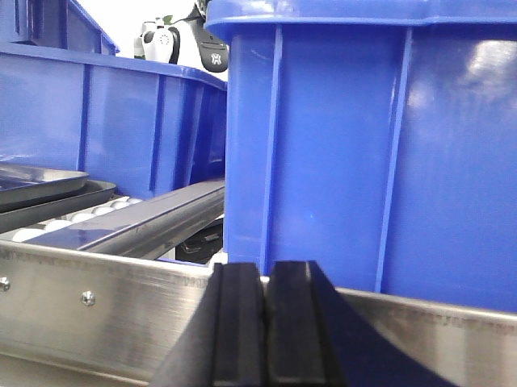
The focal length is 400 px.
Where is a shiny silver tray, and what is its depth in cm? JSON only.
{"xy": [58, 340], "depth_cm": 24.1}
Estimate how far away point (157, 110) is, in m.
0.482
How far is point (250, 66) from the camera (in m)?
0.221
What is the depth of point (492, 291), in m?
0.215
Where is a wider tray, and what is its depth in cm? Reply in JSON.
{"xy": [26, 185], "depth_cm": 39.7}
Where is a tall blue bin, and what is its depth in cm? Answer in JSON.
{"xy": [140, 124], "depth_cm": 49.1}
